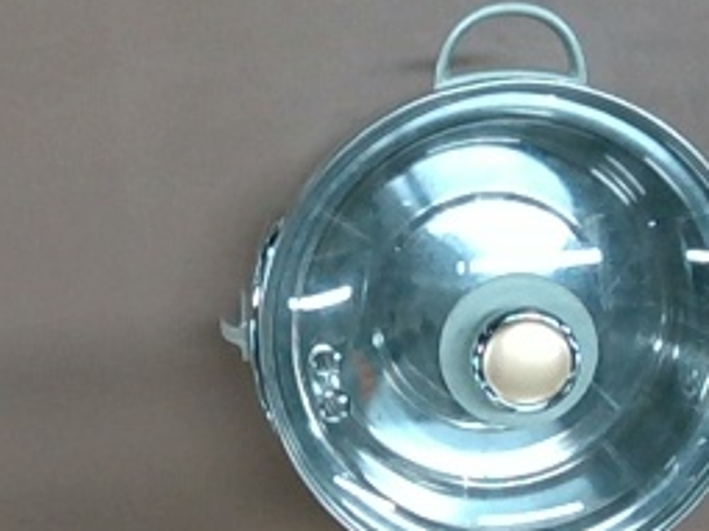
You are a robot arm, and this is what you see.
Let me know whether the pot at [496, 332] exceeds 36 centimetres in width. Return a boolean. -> False
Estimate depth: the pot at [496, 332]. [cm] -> The camera is 47 centimetres from the pot at [496, 332].
